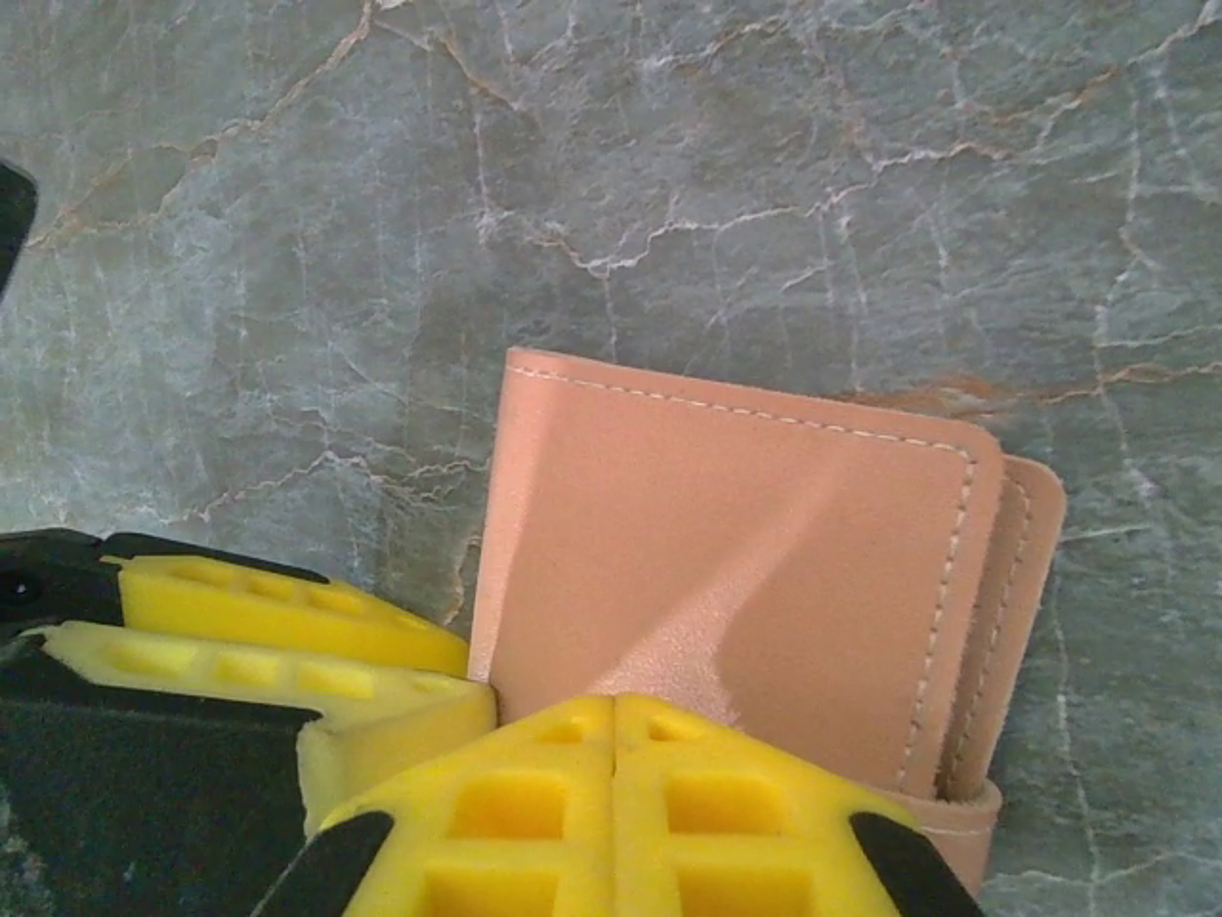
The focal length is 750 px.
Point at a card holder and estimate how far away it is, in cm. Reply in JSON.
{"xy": [808, 572], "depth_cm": 9.3}
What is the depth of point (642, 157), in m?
0.118
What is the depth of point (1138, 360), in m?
0.088
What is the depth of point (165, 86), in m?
0.180
